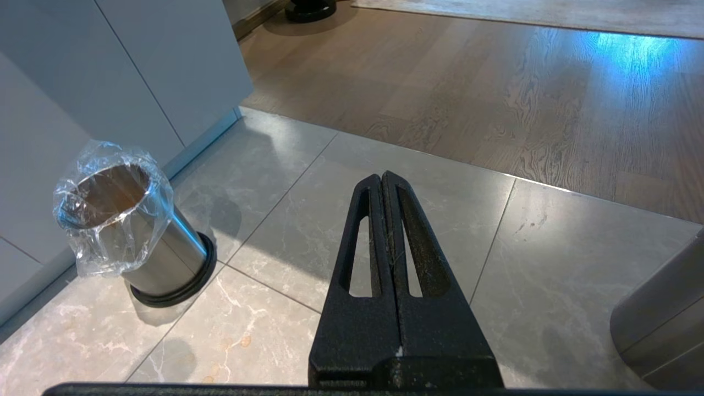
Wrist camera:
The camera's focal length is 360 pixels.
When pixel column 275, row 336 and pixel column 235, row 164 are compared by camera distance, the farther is pixel column 235, row 164.
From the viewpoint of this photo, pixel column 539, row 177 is 38.5 inches away.
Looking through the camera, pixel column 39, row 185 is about 31.4 inches away.
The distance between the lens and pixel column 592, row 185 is 36.9 inches.
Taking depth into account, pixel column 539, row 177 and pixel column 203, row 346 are 37.7 inches apart.
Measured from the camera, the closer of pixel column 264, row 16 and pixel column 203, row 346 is pixel column 203, row 346.
